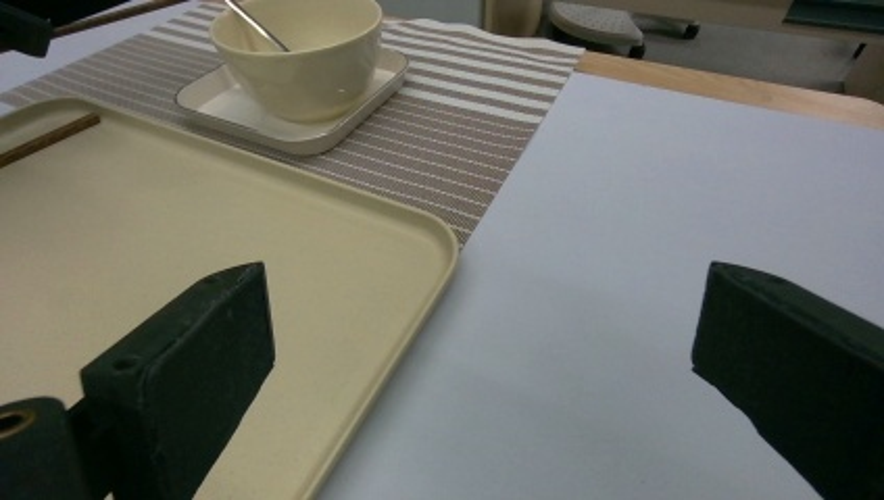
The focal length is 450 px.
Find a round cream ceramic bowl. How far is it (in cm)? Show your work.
Location: (307, 82)
Opposite edges: (226, 61), (376, 61)
Apparent size = 376 − 226 = 150 px
Actual size ≈ 10.0 cm
Distance = focal length × actual size / apparent size = 450 × 10.0 / 150 = 30.0 cm
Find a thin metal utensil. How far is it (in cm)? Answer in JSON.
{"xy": [249, 19], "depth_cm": 33.5}
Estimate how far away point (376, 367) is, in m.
0.205
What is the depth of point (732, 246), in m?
0.255
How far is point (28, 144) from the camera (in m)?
0.327
